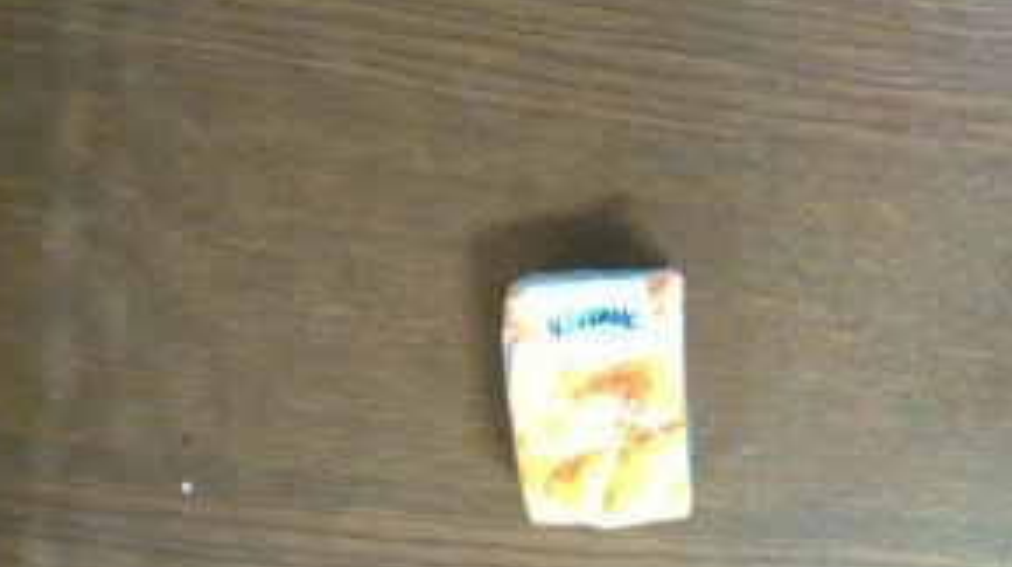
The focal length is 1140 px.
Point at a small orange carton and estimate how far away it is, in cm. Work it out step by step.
Position in the image: (597, 393)
Opposite edges: (591, 270), (602, 526)
Size in pixels = sqrt((602 - 591)^2 + (526 - 270)^2) = 256 px
Actual size: about 7.9 cm
Depth = focal length * actual size / size in pixels = 1140 * 7.9 / 256 = 35.2 cm
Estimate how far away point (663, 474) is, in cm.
34.7
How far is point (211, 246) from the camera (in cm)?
37.5
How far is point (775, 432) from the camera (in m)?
0.371
